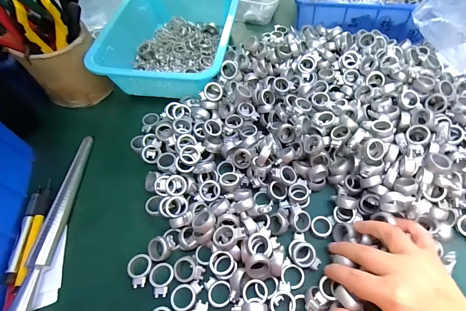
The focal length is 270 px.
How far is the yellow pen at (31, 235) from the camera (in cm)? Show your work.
Edge pixels: (49, 181), (15, 287)
Physical size across the line of sight ≈ 13.1 cm
Size in pixels = √((49 − 15)² + (287 − 181)²) = 111 px
Depth = focal length × physical size ÷ size in pixels = 270 × 13.1 ÷ 111 = 31.9 cm
